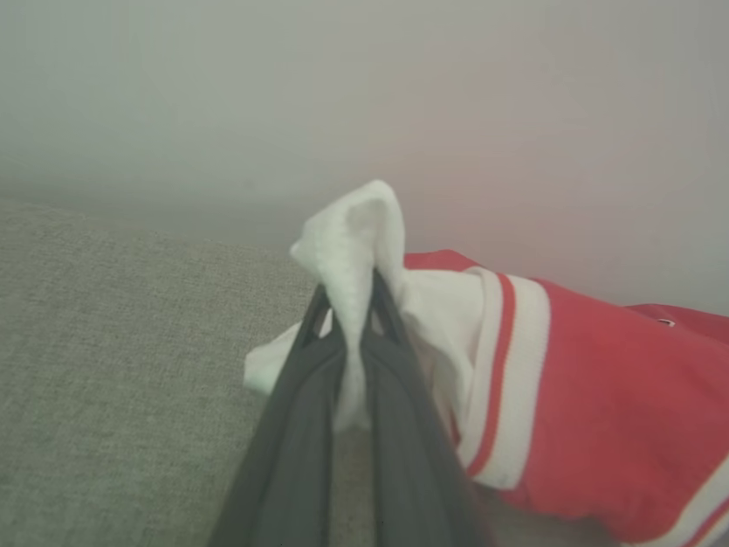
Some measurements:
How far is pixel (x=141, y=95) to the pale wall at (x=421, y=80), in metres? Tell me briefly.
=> Just about 0.212 metres.
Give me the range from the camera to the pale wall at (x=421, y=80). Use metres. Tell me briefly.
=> It's 0.296 metres away.
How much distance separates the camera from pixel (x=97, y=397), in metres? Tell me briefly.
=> Pixel (x=97, y=397) sits about 0.152 metres away.
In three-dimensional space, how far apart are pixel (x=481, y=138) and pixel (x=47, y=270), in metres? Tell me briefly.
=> Straight line: 0.286 metres.
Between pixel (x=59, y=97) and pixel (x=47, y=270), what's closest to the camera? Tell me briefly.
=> Pixel (x=47, y=270) is the nearer one.
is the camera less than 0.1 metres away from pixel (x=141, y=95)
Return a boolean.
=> False
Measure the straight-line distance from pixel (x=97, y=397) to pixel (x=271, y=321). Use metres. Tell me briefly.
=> Somewhere around 0.075 metres.
